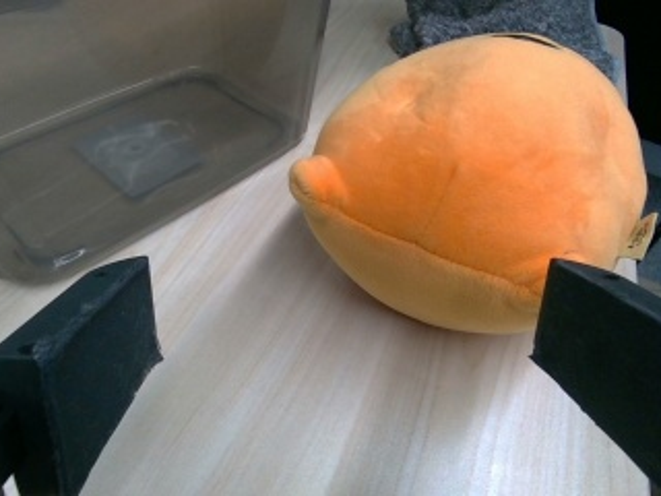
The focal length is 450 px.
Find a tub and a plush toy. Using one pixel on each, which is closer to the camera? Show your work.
Tub: pixel (96, 114), depth ≈ 17.2 cm
Plush toy: pixel (476, 174), depth ≈ 14.2 cm
Comparison: 14.2 < 17.2
Answer: plush toy
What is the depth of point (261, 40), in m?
0.208
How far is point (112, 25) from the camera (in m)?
0.154
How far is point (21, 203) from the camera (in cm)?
17.7
